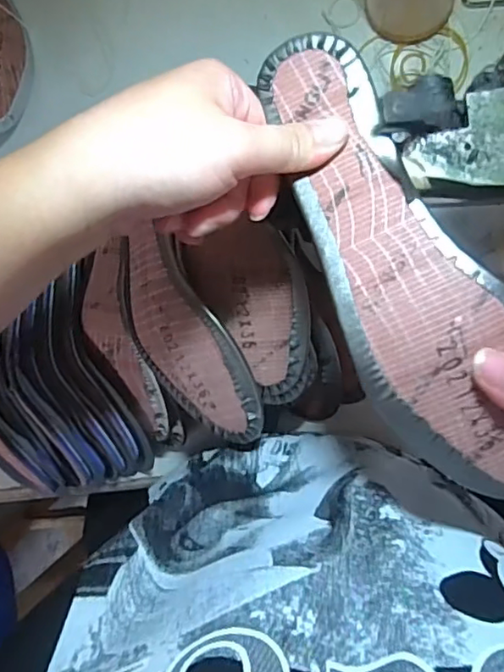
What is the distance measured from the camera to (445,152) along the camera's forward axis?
24.9 cm

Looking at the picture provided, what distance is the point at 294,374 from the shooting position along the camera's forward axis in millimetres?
380

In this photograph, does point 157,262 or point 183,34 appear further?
point 183,34

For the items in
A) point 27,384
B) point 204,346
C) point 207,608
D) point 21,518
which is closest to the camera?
point 207,608

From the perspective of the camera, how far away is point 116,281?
0.408m

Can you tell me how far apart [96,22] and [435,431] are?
0.418 metres

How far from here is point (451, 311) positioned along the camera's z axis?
0.235m

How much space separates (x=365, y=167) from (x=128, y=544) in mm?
217

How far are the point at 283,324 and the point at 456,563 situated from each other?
0.540 feet

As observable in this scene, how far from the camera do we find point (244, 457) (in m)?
0.389

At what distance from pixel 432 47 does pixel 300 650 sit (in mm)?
399

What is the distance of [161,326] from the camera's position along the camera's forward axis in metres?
0.370

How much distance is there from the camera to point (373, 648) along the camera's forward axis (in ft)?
0.791

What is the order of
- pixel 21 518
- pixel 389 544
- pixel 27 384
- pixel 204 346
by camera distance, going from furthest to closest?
1. pixel 21 518
2. pixel 27 384
3. pixel 204 346
4. pixel 389 544

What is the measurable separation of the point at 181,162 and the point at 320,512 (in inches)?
7.61

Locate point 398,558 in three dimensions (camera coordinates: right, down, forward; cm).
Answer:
(6.6, 9.8, 26.9)

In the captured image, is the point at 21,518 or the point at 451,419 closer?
the point at 451,419

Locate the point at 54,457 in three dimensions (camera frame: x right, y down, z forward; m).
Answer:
(-0.151, 0.090, 0.459)

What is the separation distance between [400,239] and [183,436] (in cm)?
28.1

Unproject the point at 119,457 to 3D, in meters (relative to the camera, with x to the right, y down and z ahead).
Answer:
(-0.103, 0.092, 0.465)

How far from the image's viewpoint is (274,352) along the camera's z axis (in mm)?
376

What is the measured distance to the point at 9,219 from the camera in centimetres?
20.1

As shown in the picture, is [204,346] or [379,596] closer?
[379,596]
